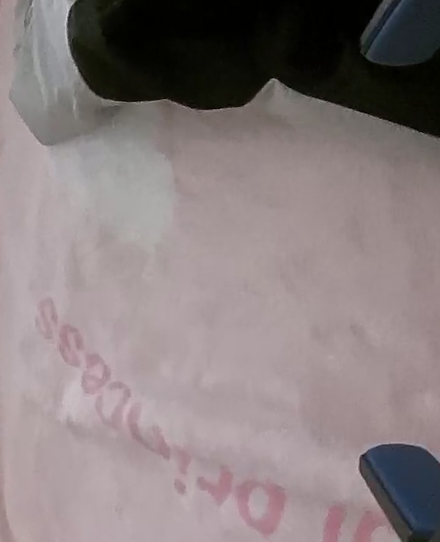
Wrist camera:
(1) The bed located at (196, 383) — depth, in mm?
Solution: 285 mm
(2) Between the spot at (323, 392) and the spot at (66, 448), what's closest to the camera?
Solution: the spot at (323, 392)
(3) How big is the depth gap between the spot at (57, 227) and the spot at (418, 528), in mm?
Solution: 277 mm
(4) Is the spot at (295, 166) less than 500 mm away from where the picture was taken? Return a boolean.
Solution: true
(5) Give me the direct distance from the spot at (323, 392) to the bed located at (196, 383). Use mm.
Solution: 73 mm
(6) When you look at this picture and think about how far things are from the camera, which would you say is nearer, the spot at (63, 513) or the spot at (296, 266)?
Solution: the spot at (296, 266)
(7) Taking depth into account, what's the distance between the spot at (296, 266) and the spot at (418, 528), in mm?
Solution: 156 mm
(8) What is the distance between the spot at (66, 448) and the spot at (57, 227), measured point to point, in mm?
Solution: 146 mm
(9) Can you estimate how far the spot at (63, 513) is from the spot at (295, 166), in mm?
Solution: 284 mm
